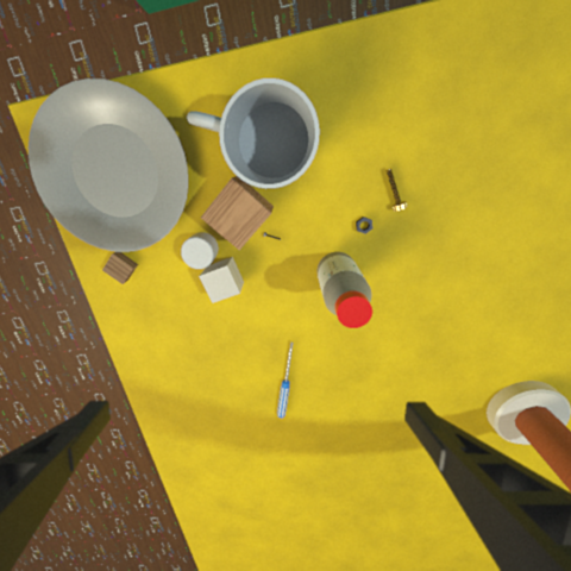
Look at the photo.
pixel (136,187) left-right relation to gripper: left
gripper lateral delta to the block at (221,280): left 4.1 cm
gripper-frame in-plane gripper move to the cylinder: left 6.6 cm, up 2.3 cm
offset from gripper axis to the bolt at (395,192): right 14.1 cm, up 8.4 cm
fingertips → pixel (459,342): 38.6 cm
